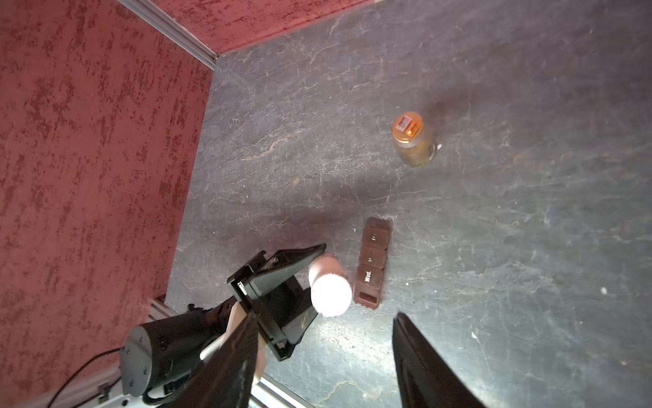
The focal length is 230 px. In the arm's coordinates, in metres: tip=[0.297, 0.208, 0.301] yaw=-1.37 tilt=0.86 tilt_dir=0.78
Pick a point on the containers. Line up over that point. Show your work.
Containers: at (371, 262)
Going straight down, the gripper lands at: (426, 275)
Error right in the picture ≈ -0.074 m
Error up in the picture ≈ 0.016 m
Picture right, in the arm's axes = (cos(yaw), sin(yaw)) = (cos(-1.37), sin(-1.37)) = (0.199, -0.980)
Picture up, in the arm's axes = (-sin(yaw), cos(yaw)) = (0.980, 0.199)
Move = error right × picture right + error up × picture up = -0.074 × (0.199, -0.980) + 0.016 × (0.980, 0.199) = (0.001, 0.076) m
Target = tip + move = (0.297, 0.208) + (0.001, 0.076) = (0.298, 0.284) m
Distance to move = √(0.001² + 0.076²) = 0.076 m
Already lined up (within 0.02 m)? 0.076 ≥ 0.02, so no
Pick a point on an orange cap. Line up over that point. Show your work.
Orange cap: at (413, 139)
Going straight down, the gripper lands at: (426, 275)
Error right in the picture ≈ 0.012 m, after correcting for the viewing angle (in raw pixels, the point is left of the landing spot)
Error up in the picture ≈ 0.157 m
Picture right, in the arm's axes = (cos(yaw), sin(yaw)) = (cos(-1.37), sin(-1.37)) = (0.199, -0.980)
Picture up, in the arm's axes = (-sin(yaw), cos(yaw)) = (0.980, 0.199)
Move = error right × picture right + error up × picture up = 0.012 × (0.199, -0.980) + 0.157 × (0.980, 0.199) = (0.156, 0.019) m
Target = tip + move = (0.297, 0.208) + (0.156, 0.019) = (0.453, 0.227) m
Distance to move = √(0.156² + 0.019²) = 0.157 m
Already lined up (within 0.02 m)? 0.157 ≥ 0.02, so no
